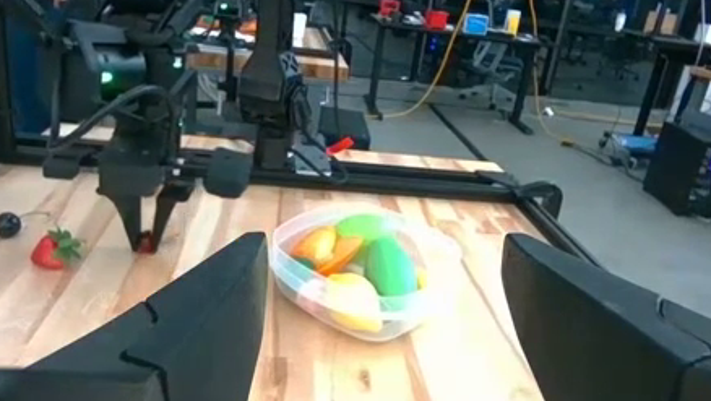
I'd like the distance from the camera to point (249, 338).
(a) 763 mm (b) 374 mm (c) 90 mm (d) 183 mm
(c)
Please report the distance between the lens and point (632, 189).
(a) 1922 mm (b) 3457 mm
(b)
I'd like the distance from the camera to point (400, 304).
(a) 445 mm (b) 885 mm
(a)
